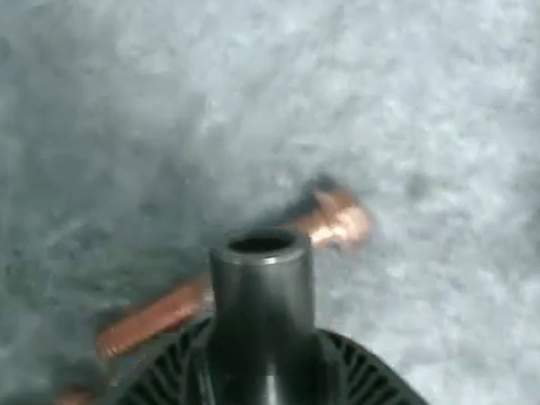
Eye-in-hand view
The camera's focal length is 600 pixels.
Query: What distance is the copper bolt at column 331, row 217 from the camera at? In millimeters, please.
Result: Around 151 mm.
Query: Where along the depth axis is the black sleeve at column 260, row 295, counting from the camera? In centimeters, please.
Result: 10.4 cm.
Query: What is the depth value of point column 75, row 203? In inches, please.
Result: That's 6.2 in.
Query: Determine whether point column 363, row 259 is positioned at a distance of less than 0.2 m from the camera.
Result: Yes.
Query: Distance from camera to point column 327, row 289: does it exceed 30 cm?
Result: No.
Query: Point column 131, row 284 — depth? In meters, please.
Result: Somewhere near 0.154 m.
